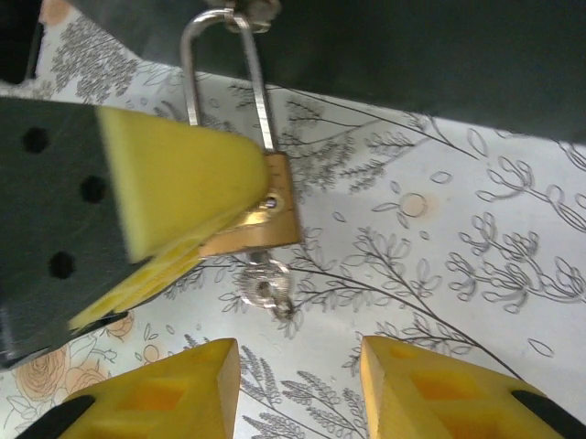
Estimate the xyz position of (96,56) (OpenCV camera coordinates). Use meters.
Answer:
(-0.123, -0.101, 0.219)

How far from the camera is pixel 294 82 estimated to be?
0.499 ft

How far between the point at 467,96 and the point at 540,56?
0.089ft

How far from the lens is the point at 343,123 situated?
0.15 meters

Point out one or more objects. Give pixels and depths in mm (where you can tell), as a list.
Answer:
- small silvery key [265,288]
- thin silvery shackle [225,69]: 167 mm
- padlock [268,218]: 96 mm

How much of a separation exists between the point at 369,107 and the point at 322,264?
2.58 inches

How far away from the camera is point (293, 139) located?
15.4cm

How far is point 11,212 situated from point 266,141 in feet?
0.20

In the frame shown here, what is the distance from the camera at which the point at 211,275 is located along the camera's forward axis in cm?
15.7

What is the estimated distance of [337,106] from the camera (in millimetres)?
149

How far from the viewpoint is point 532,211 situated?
115 mm

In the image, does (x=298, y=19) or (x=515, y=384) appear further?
(x=298, y=19)

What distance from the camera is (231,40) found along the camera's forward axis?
5.59 inches

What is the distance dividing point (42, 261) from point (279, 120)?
0.11m

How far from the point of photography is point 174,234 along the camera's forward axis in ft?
0.25

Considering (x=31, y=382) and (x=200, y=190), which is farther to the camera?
(x=31, y=382)

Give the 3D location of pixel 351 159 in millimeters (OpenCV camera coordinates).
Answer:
(22, -24, 142)

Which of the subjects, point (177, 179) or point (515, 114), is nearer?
point (177, 179)
